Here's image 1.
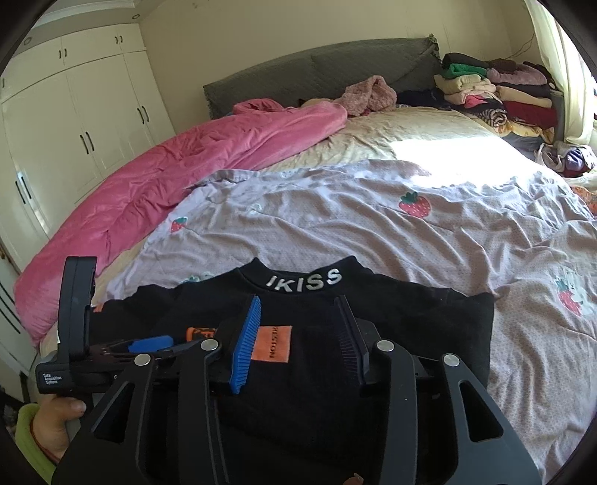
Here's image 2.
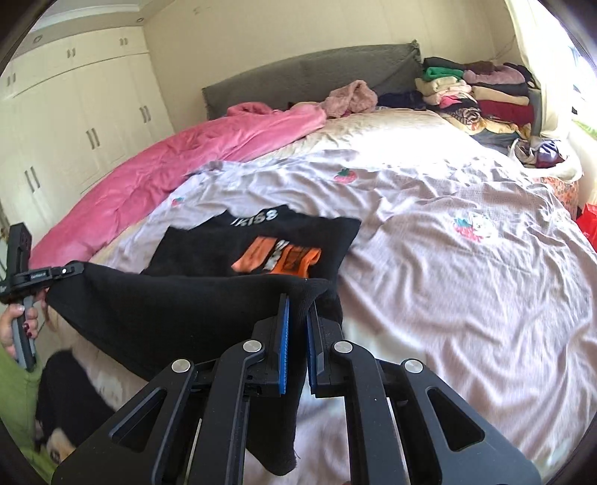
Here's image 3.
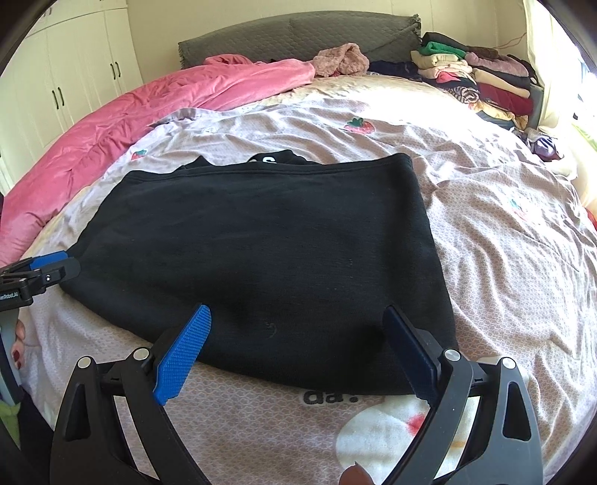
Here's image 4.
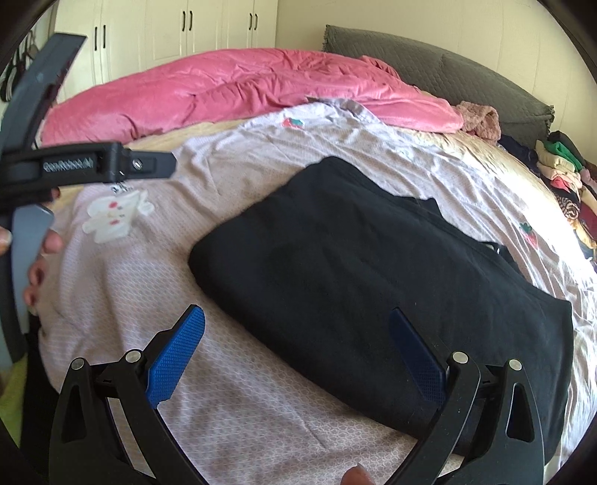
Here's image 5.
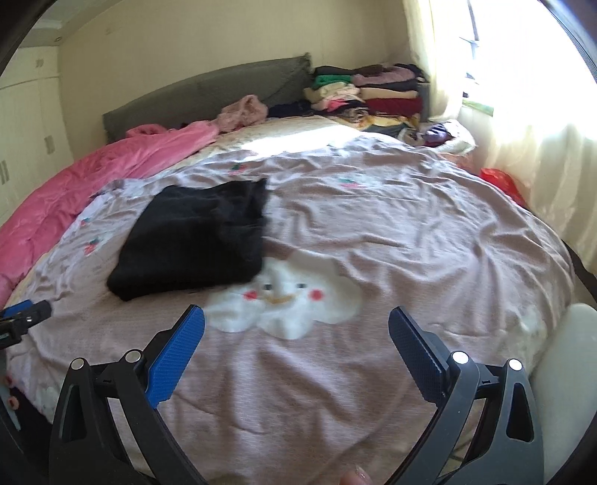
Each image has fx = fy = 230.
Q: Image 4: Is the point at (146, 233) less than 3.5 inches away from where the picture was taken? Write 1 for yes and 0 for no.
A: 0
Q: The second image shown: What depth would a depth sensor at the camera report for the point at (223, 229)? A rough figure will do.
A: Its depth is about 17 inches.
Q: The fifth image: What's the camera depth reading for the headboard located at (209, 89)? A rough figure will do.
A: That's 64 inches.
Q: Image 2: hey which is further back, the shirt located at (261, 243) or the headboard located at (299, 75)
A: The headboard, by depth.
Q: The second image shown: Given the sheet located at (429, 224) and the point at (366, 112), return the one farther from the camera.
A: The more distant is the point at (366, 112).
